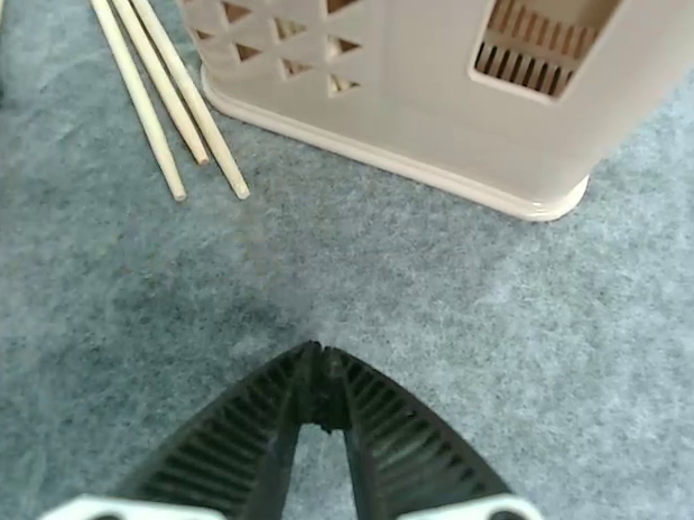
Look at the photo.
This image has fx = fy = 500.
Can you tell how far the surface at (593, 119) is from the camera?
approximately 12.2 centimeters
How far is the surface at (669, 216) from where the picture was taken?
approximately 17.3 centimeters
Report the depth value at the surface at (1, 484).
approximately 14.2 centimeters
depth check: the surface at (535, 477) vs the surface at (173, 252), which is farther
the surface at (173, 252)
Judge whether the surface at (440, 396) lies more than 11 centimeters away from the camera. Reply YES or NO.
YES
